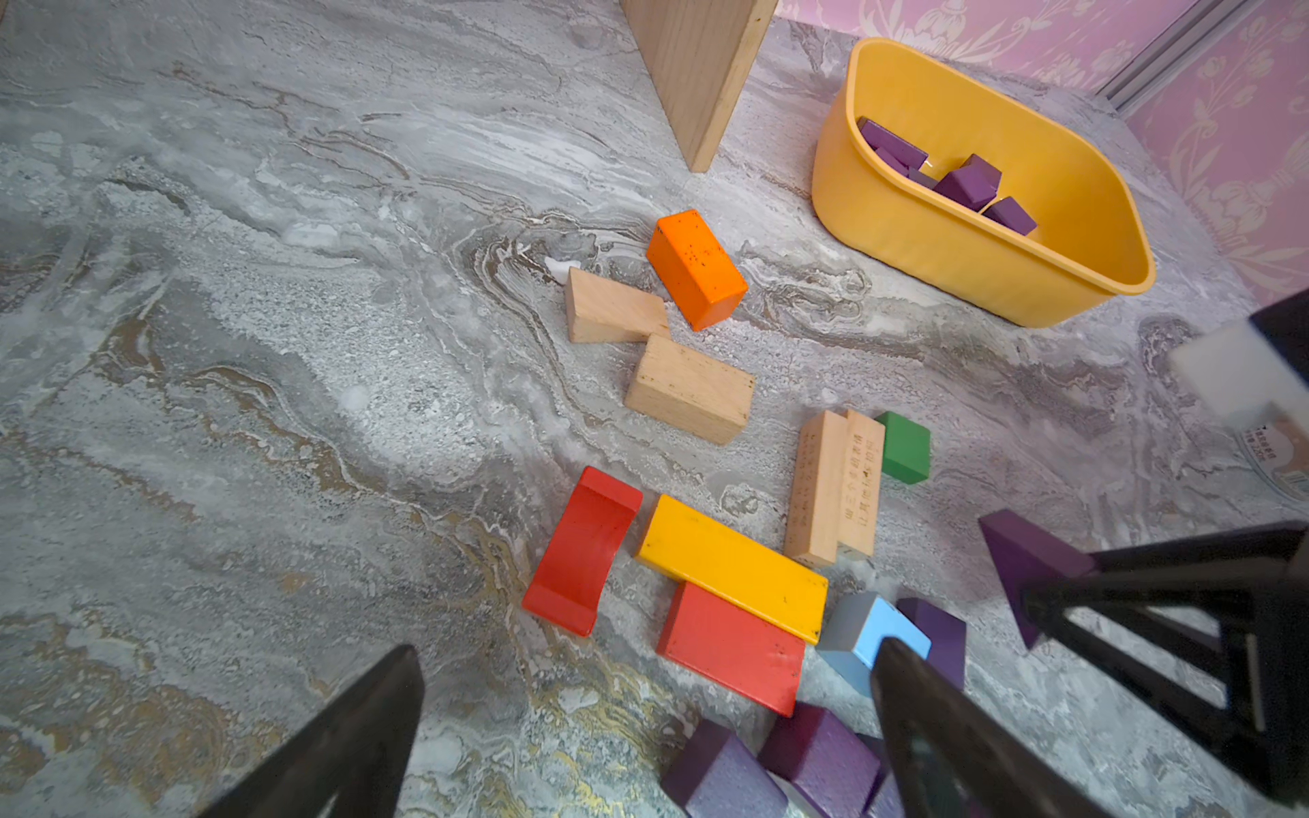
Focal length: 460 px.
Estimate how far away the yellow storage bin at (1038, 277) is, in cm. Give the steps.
Real size ≈ 24.7 cm
Edges: (825, 121), (1155, 276)
Size in pixels = √((1155 − 825)² + (276 − 121)²) = 365 px
Distance from the camera = focal length × real size / size in pixels = 460 × 24.7 / 365 = 31.1 cm
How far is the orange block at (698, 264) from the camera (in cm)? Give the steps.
Real size ≈ 3.9 cm
Edges: (665, 286), (722, 249)
Size in pixels = √((722 − 665)² + (286 − 249)²) = 68 px
Distance from the camera = focal length × real size / size in pixels = 460 × 3.9 / 68 = 26.4 cm
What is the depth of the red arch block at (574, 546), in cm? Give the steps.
Real size ≈ 2.8 cm
Edges: (552, 536), (612, 563)
Size in pixels = √((612 − 552)² + (563 − 536)²) = 66 px
Distance from the camera = focal length × real size / size in pixels = 460 × 2.8 / 66 = 19.5 cm
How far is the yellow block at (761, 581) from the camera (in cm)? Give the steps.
Real size ≈ 9.0 cm
Edges: (648, 526), (823, 611)
Size in pixels = √((823 − 648)² + (611 − 526)²) = 195 px
Distance from the camera = focal length × real size / size in pixels = 460 × 9.0 / 195 = 21.2 cm
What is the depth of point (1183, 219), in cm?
51.7
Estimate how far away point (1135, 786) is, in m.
0.236
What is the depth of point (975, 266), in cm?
31.8
